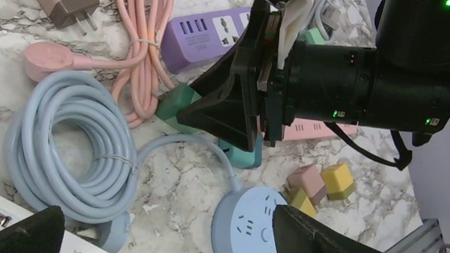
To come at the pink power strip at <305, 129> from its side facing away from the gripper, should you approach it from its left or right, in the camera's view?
Right.
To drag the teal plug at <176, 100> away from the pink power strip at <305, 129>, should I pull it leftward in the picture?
Yes.
